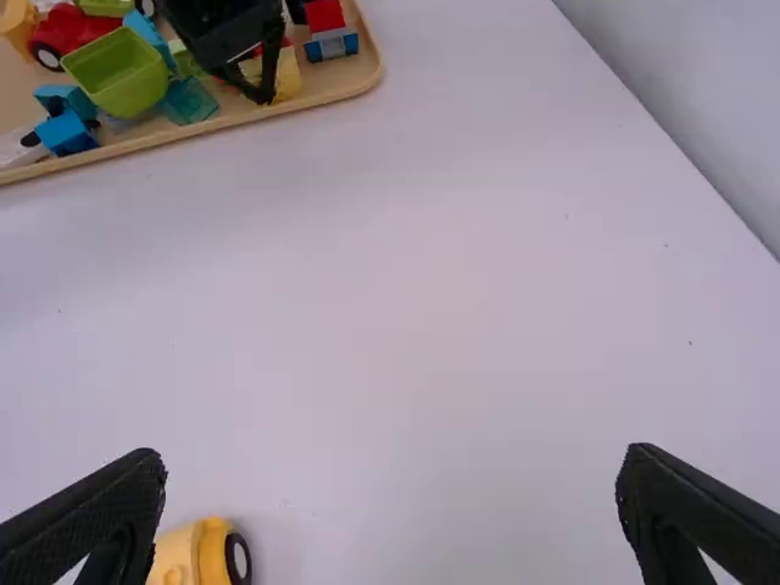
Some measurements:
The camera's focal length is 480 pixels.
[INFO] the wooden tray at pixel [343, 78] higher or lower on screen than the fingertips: higher
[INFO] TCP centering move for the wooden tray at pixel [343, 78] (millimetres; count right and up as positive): (-45, 64)
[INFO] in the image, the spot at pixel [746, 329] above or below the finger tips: above
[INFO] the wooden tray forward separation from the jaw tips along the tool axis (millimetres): 391
